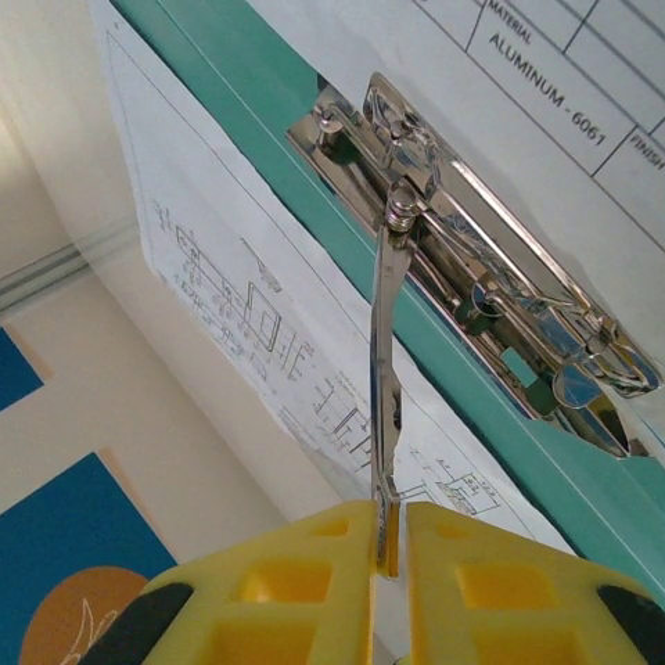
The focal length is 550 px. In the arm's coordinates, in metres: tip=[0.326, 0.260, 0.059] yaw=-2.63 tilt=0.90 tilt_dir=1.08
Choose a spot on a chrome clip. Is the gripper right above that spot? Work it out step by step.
Chrome clip: at (499, 298)
Going straight down, the gripper lands at: (553, 377)
Error right in the image ≈ -0.016 m
Error up in the image ≈ 0.012 m
Image right, in the arm's axes = (cos(yaw), sin(yaw)) = (cos(-2.63), sin(-2.63)) = (-0.872, -0.490)
Image up, in the arm's axes = (-sin(yaw), cos(yaw)) = (0.490, -0.872)
Move = error right × image right + error up × image up = -0.016 × (-0.872, -0.490) + 0.012 × (0.490, -0.872) = (0.020, -0.003) m
Target = tip + move = (0.326, 0.260) + (0.020, -0.003) = (0.346, 0.257) m
Length of the move = √(0.020² + (-0.003)²) = 0.02022 m
Lined up (within 0.02 m)? 0.02022 ≥ 0.02, so no
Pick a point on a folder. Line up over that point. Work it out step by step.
Folder: at (541, 464)
Going straight down, the gripper lands at: (553, 377)
Error right in the image ≈ 0.006 m (as if seen from straight overhead; perspective puts the point's pixel left of the landing spot)
Error up in the image ≈ -0.034 m
Image right, in the arm's axes = (cos(yaw), sin(yaw)) = (cos(-2.63), sin(-2.63)) = (-0.872, -0.490)
Image up, in the arm's axes = (-sin(yaw), cos(yaw)) = (0.490, -0.872)
Move = error right × image right + error up × image up = 0.006 × (-0.872, -0.490) + (-0.034) × (0.490, -0.872) = (-0.022, 0.027) m
Target = tip + move = (0.326, 0.260) + (-0.022, 0.027) = (0.304, 0.287) m
Length of the move = √((-0.022)² + 0.027²) = 0.035 m
Lined up already (within 0.02 m)? 0.035 ≥ 0.02, so no
